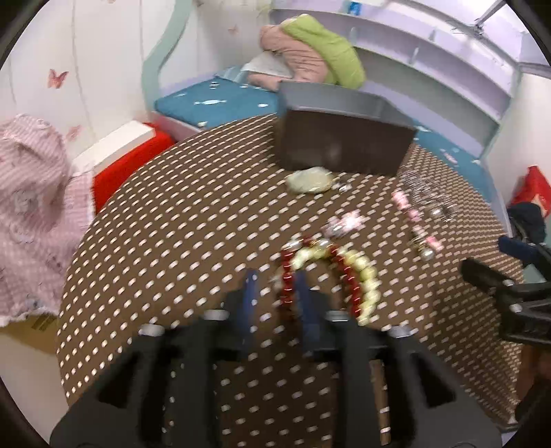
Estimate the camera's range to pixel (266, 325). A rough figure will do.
12 centimeters
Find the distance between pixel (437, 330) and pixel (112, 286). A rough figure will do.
26 centimeters
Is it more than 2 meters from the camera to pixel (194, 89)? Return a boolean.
false
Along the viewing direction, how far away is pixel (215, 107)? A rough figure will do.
93 centimeters
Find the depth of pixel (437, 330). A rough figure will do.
11 centimeters
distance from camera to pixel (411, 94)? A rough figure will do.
106 centimeters
